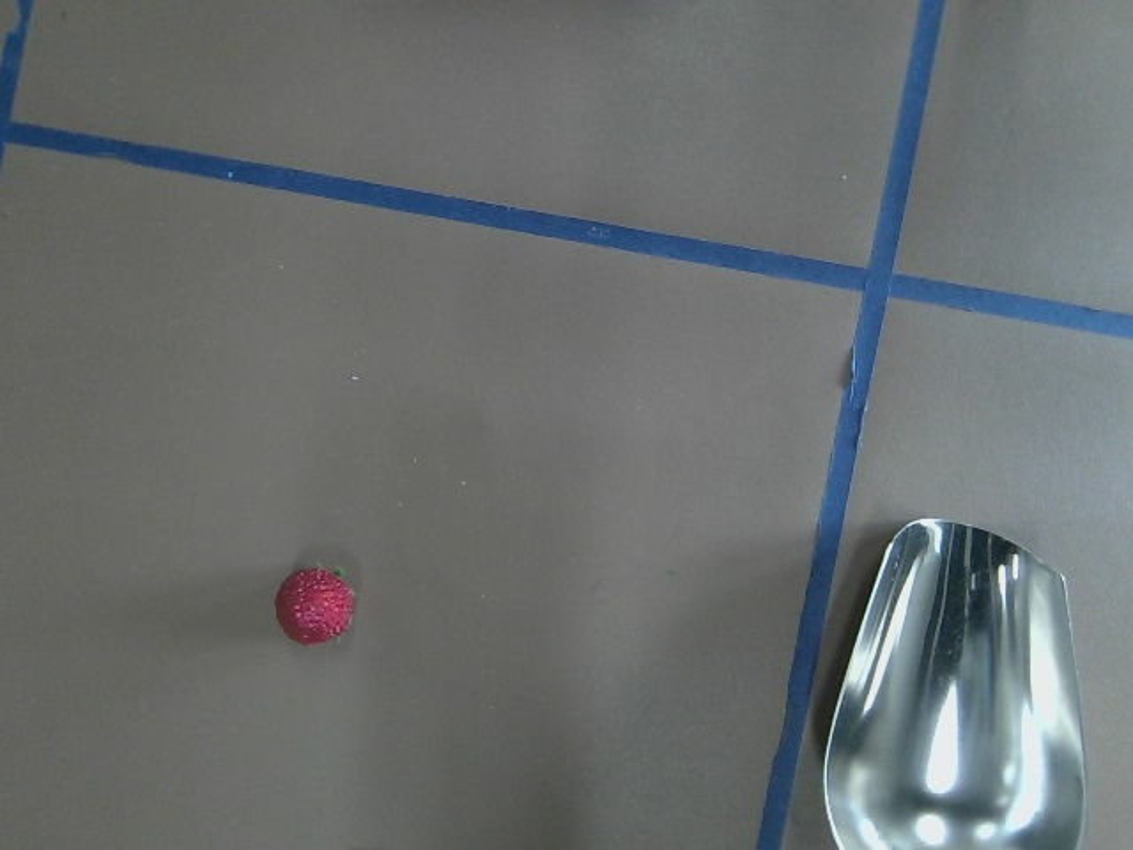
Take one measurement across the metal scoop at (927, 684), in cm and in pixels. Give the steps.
True size ~ 9.3 cm
Opposite edges: (841, 684), (1077, 684)
Size in pixels = 1077 - 841 = 236 px
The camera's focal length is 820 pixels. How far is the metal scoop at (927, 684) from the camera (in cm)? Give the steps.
Distance from the camera = focal length * true size / size in pixels = 820 * 9.3 / 236 = 32.3 cm
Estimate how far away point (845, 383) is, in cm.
34.8
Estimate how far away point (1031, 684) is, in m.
0.328
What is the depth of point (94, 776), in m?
0.365
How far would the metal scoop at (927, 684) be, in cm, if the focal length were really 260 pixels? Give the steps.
Distance from the camera = focal length * true size / size in pixels = 260 * 9.3 / 236 = 10.2 cm
